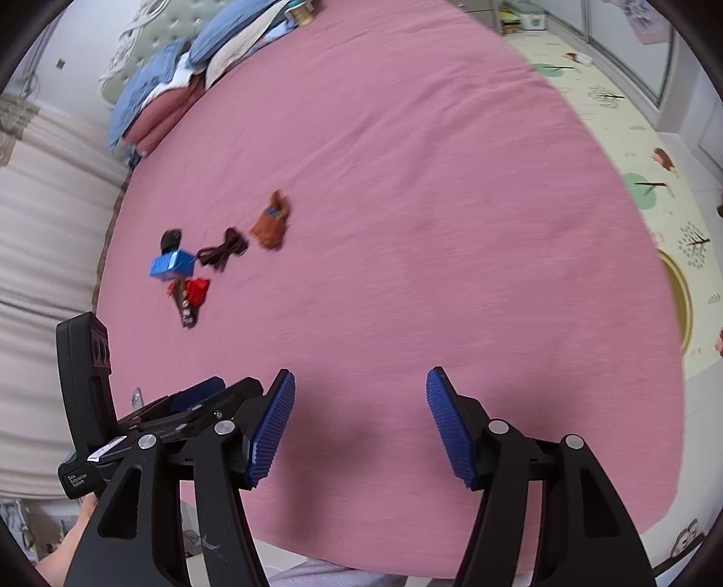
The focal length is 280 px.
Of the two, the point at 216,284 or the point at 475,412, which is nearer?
the point at 475,412

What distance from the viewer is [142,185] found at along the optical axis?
1.004 meters

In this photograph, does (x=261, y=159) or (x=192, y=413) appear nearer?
(x=192, y=413)

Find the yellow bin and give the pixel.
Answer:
[678,303]

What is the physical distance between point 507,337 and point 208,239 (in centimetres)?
55.5

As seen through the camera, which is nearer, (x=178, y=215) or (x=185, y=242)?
(x=185, y=242)

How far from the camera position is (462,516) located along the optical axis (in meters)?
0.215

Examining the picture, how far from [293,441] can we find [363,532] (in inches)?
5.93

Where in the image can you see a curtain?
(45, 226)

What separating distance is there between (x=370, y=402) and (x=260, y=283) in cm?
24.2

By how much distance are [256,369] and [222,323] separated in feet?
0.380

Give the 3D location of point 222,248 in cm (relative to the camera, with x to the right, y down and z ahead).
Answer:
(-24.6, -9.9, 44.6)

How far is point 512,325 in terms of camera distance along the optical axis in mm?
245

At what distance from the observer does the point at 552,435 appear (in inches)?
7.91

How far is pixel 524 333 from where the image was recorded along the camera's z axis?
0.238 m

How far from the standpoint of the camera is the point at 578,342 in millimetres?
211

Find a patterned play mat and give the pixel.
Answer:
(633, 136)

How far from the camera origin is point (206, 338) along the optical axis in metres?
0.440

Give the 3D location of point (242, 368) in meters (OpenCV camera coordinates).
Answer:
(-0.178, 0.098, 0.386)

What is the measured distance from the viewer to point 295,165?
431 millimetres
